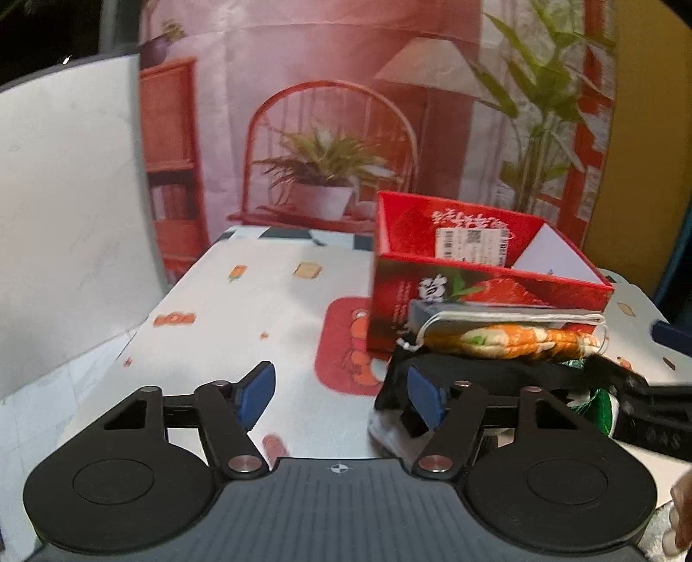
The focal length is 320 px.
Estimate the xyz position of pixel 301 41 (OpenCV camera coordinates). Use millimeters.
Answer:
(-84, -543, 550)

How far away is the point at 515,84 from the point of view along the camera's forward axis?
1.775 feet

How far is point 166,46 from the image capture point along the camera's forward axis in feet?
1.81

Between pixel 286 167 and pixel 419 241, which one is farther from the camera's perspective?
pixel 286 167

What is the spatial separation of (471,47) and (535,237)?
1.418 ft

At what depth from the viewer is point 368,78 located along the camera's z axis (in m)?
0.59

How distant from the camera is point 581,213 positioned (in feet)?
2.21

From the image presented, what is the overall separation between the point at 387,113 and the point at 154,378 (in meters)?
0.66

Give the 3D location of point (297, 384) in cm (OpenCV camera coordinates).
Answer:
(-4.7, 9.9, 34.1)

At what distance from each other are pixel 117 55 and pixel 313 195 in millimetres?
865

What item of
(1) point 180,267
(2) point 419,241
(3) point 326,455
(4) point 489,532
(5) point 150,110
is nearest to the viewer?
(4) point 489,532

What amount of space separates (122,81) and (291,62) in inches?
23.99

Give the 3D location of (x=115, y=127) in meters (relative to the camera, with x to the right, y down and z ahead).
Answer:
(-0.712, -0.522, 0.749)

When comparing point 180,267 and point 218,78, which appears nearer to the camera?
point 218,78

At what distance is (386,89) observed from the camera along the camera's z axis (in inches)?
23.56

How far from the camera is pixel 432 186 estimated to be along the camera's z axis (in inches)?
28.09

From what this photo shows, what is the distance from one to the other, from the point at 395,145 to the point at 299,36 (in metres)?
0.33

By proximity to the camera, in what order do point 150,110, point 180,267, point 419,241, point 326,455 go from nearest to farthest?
point 326,455
point 419,241
point 150,110
point 180,267

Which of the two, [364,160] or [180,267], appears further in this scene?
[180,267]

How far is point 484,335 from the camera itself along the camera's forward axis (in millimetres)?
244

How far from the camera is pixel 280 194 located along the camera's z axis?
0.77m

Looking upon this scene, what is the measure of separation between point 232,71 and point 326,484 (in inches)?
31.79

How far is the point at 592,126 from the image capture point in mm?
544
